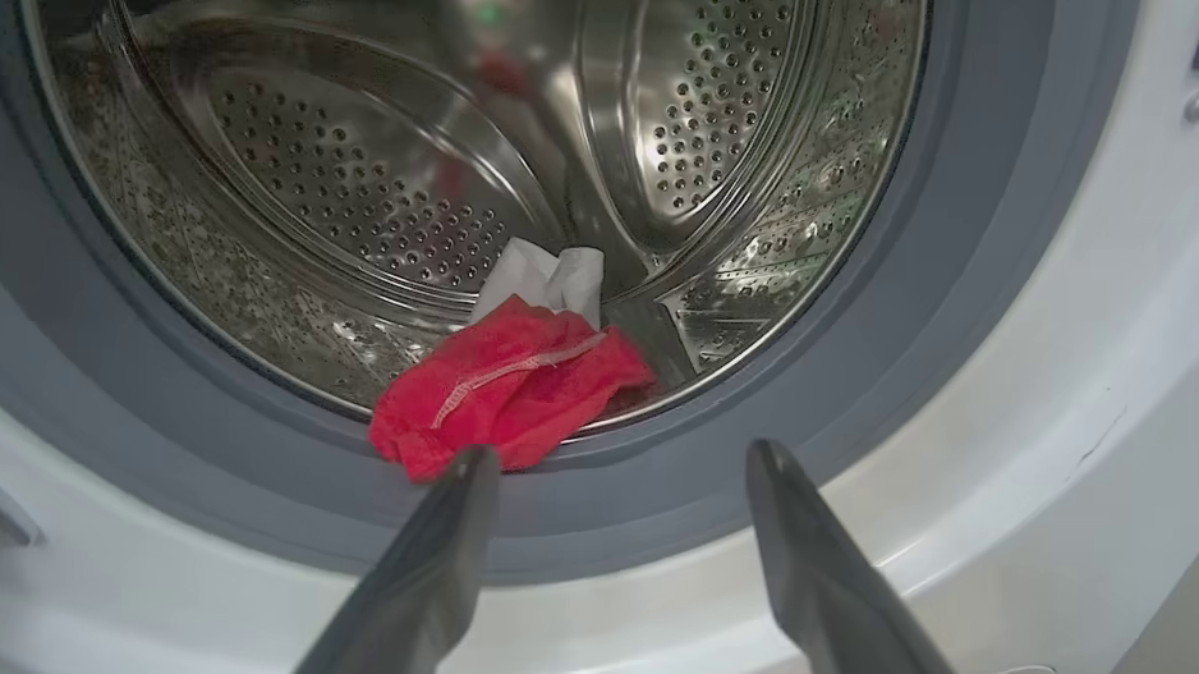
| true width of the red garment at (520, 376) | 7.7 centimeters |
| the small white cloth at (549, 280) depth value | 44.7 centimeters |
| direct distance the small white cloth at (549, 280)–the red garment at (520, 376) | 15.4 centimeters |
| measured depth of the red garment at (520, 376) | 30.7 centimeters |
